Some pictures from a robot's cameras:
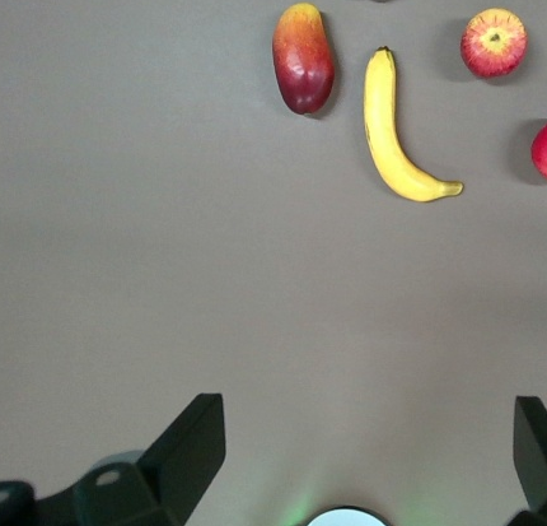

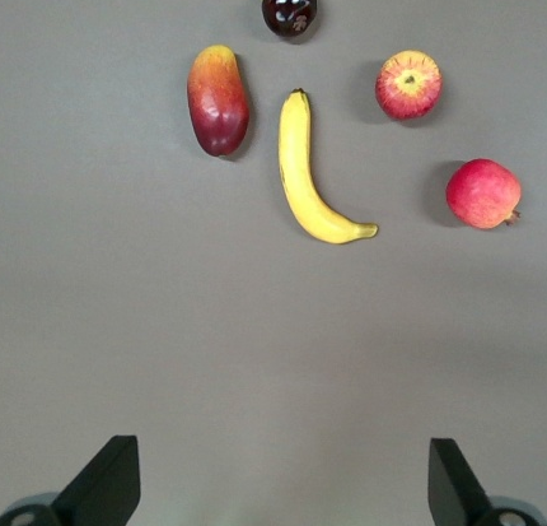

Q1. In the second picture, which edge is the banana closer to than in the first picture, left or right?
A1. left

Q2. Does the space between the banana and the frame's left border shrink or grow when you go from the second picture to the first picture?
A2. grow

